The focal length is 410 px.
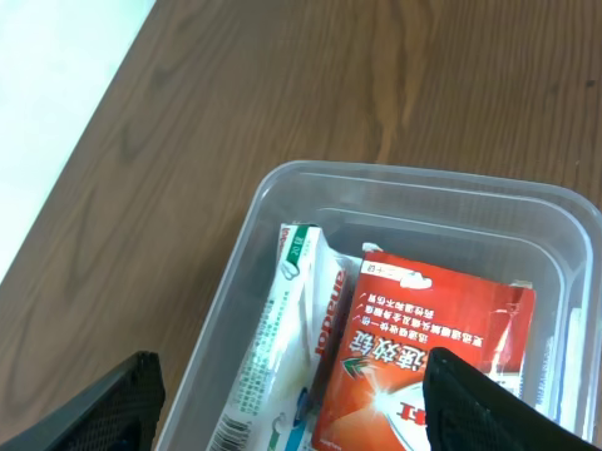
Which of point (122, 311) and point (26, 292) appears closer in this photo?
point (122, 311)

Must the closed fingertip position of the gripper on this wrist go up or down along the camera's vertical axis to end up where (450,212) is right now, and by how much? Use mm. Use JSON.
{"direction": "up", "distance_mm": 39}

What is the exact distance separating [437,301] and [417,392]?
0.118ft

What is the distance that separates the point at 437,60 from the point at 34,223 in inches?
16.10

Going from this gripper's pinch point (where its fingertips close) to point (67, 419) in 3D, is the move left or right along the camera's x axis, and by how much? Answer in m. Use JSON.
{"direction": "left", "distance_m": 0.031}

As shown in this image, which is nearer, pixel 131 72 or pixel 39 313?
pixel 39 313

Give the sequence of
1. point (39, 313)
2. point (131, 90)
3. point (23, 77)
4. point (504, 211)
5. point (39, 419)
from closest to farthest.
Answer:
1. point (504, 211)
2. point (39, 419)
3. point (39, 313)
4. point (23, 77)
5. point (131, 90)

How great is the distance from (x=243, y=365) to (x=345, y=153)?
17.8cm

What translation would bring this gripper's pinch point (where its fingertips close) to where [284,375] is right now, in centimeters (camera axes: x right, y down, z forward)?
(-0.2, 2.9, 7.5)

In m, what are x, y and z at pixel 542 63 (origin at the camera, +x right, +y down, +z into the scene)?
(0.156, -0.105, 0.269)

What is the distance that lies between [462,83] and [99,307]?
1.074ft

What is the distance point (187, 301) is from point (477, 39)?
28.3 centimetres

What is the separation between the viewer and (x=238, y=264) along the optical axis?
17.6cm

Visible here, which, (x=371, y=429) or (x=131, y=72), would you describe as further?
(x=131, y=72)

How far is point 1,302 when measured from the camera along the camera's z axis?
1.243 ft

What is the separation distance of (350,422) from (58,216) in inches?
14.42

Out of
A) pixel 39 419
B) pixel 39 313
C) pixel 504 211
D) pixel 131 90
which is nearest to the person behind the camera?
pixel 504 211

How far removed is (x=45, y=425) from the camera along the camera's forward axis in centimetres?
5.9

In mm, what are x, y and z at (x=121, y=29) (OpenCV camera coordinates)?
(-211, -230, 466)

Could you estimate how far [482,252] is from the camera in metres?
0.17

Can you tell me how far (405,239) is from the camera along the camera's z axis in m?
0.18

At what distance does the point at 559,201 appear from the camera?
14.3 centimetres

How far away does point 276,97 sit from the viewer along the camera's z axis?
1.147 ft

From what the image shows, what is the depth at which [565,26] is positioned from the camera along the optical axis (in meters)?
0.27

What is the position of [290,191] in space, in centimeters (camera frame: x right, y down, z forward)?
(-0.5, -1.5, 18.3)

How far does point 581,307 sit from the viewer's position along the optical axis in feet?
0.47

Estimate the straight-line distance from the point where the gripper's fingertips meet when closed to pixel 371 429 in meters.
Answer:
0.09
